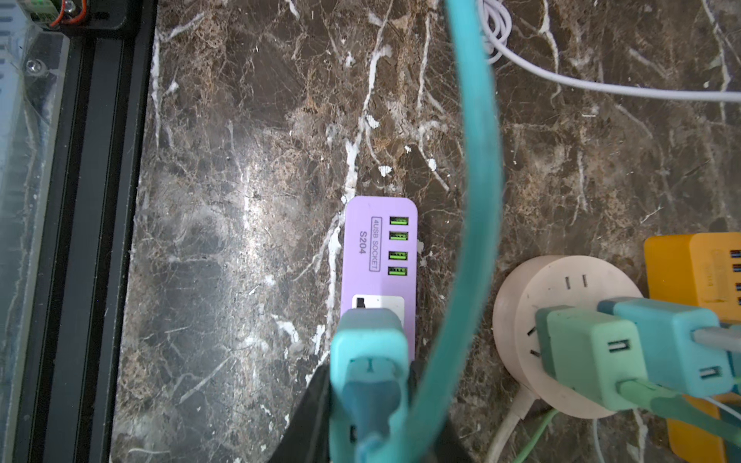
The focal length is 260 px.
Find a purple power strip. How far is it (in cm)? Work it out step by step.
Location: (371, 288)
Endpoints: (342, 276), (415, 278)
Apparent size = √((415 - 342)² + (278 - 276)²) = 73 px
True size ≈ 4.8 cm
Distance from the camera = focal length × true size / apparent size = 260 × 4.8 / 73 = 17.1 cm
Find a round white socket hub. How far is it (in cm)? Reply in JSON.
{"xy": [552, 280], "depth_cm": 17.7}
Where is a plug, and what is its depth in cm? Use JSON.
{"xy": [590, 343], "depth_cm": 13.2}
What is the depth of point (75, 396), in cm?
17.9
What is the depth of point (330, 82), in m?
0.21
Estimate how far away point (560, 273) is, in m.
0.18
